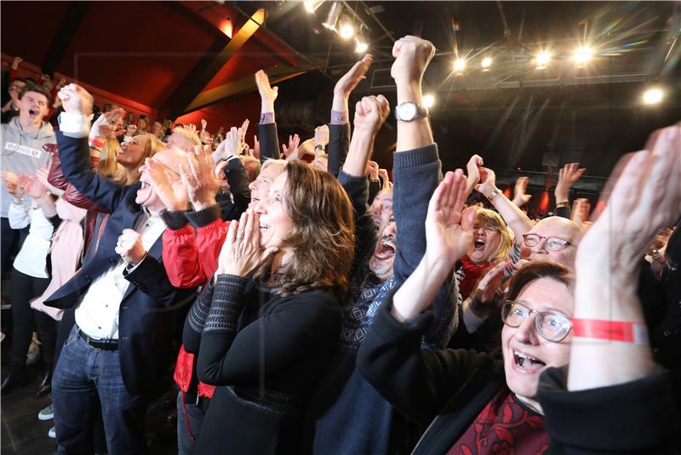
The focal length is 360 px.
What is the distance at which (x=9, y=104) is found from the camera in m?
2.72

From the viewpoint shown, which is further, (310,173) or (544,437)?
(310,173)

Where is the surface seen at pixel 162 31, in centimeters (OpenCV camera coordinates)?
(-158, -174, 318)

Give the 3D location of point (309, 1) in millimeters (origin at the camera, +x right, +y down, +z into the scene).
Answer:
(-202, -1474, 2338)

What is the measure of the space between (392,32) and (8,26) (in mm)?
4144

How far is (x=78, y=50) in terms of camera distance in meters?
3.82

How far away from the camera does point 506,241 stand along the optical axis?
187 cm

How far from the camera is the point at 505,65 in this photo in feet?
16.7

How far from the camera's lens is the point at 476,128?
5.11m

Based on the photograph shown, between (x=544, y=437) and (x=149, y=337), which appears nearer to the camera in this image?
(x=544, y=437)

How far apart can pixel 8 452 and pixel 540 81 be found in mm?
6378

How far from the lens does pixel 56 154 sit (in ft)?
7.04

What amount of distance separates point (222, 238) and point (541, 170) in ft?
4.92

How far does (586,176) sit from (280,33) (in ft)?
13.5

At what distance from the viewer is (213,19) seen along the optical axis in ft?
10.4

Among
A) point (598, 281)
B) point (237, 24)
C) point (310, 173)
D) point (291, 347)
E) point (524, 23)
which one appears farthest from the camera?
point (524, 23)

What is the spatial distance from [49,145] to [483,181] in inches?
99.8

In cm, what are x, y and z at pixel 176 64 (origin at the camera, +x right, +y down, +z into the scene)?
(-137, -136, 300)

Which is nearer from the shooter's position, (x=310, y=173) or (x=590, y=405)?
(x=590, y=405)

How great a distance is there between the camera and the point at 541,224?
1392mm

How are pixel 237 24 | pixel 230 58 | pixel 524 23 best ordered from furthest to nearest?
pixel 524 23, pixel 237 24, pixel 230 58

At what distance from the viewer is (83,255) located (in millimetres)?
2037

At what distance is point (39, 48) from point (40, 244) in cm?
221
